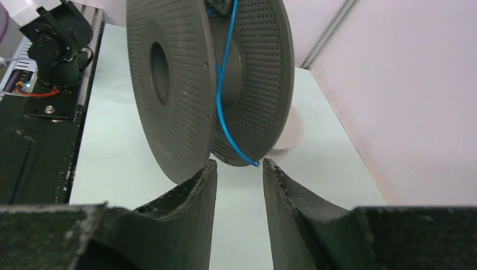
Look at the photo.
Which side of the thin flange at [169, 37] is the inner side, facing the grey spool at [255, 112], in the image, right or left? -> right
Of the grey spool at [255, 112] or the thin flange at [169, 37], which one would someone be wrong to call the one on the left in this photo? -> the grey spool
